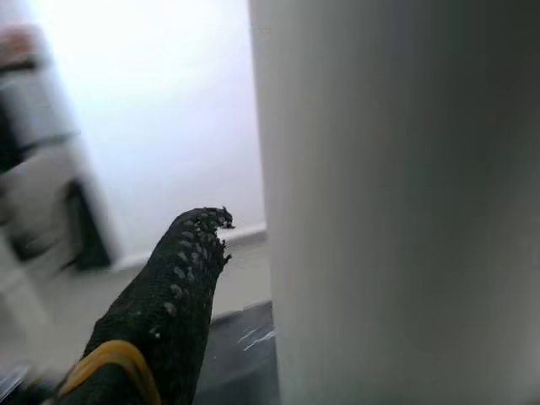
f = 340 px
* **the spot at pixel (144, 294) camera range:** 6 centimetres
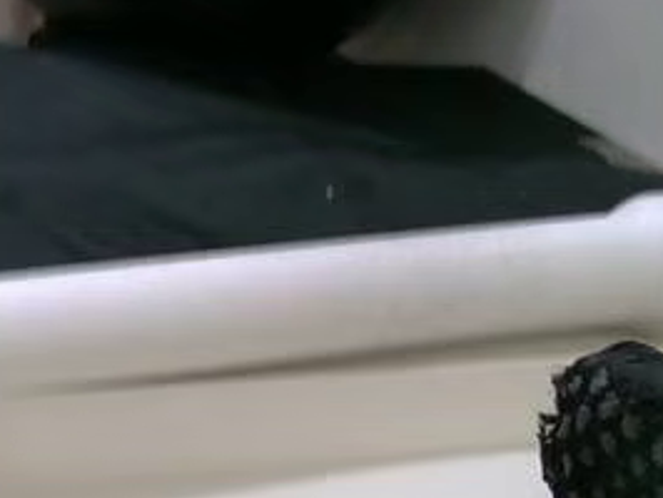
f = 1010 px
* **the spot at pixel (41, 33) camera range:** 73 centimetres
